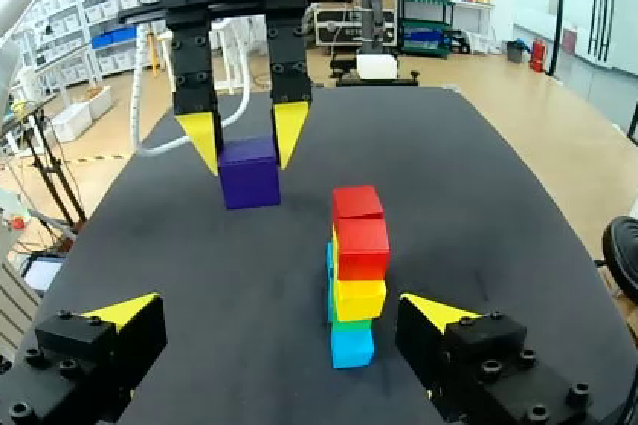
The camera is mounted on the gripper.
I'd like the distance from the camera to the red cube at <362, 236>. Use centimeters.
About 19.6 cm.
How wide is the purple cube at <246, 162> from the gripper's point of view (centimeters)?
I'd estimate 3.1 cm.
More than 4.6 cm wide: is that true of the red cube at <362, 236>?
no
